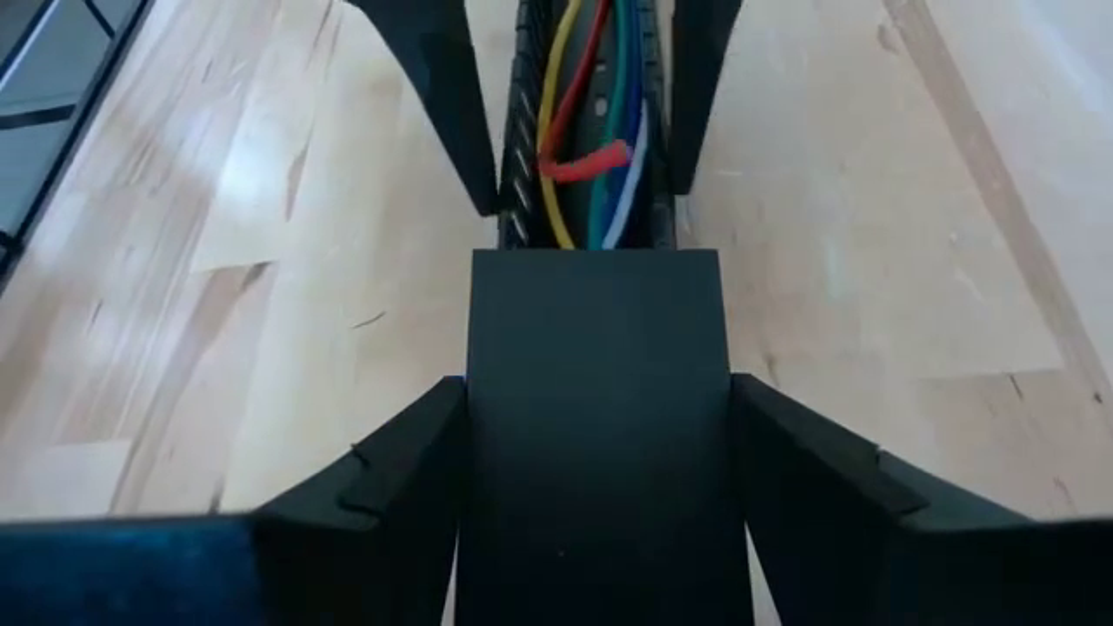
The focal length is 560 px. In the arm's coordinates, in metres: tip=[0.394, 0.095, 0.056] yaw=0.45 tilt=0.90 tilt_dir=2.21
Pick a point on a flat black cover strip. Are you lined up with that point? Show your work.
Flat black cover strip: pixel (593, 400)
Going straight down, the gripper lands at: (606, 406)
Error right in the picture ~ 0.000 m
Error up in the picture ~ -0.003 m
Picture right, in the arm's axes = (cos(yaw), sin(yaw)) = (cos(0.45), sin(0.45)) = (0.900, 0.435)
Picture up, in the arm's axes = (-sin(yaw), cos(yaw)) = (-0.435, 0.900)
Move = error right * picture right + error up * picture up = 0.000 * (0.900, 0.435) + (-0.003) * (-0.435, 0.900) = (0.001, -0.003) m
Target = tip + move = (0.394, 0.095) + (0.001, -0.003) = (0.395, 0.092) m
Distance to move = sqrt(0.001**2 + (-0.003)**2) = 0.003 m
Lined up (within 0.02 m)? 0.003 < 0.02, so yes
